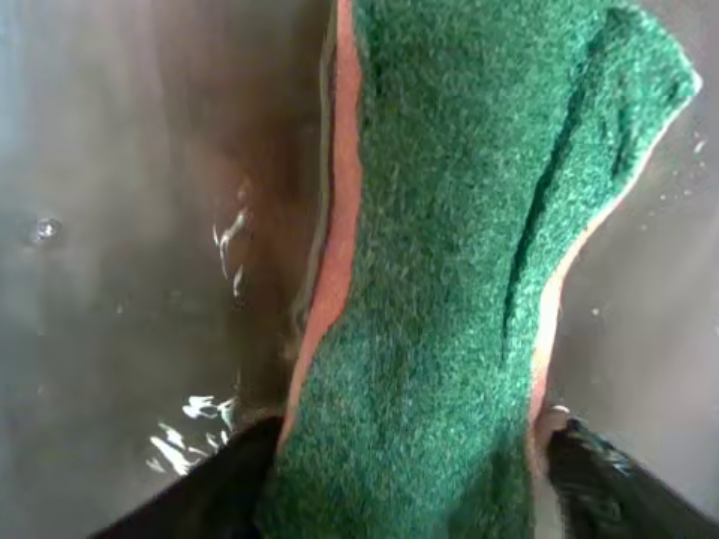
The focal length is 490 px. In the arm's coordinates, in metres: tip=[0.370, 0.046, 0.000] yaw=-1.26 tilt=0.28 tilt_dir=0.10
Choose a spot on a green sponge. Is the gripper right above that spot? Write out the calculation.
Green sponge: at (465, 270)
Going straight down, the gripper lands at: (417, 442)
Gap right in the picture ≈ 0.006 m
Gap up in the picture ≈ 0.037 m
Picture right, in the arm's axes = (cos(yaw), sin(yaw)) = (cos(-1.26), sin(-1.26)) = (0.306, -0.952)
Picture up, in the arm's axes = (-sin(yaw), cos(yaw)) = (0.952, 0.306)
Move = gap right · picture right + gap up · picture up = 0.006 · (0.306, -0.952) + 0.037 · (0.952, 0.306) = (0.037, 0.006) m
Goal = tip + move = (0.370, 0.046) + (0.037, 0.006) = (0.407, 0.052) m
Length of the move = √(0.037² + 0.006²) = 0.037 m
Lined up (within 0.02 m)? 0.037 ≥ 0.02, so no
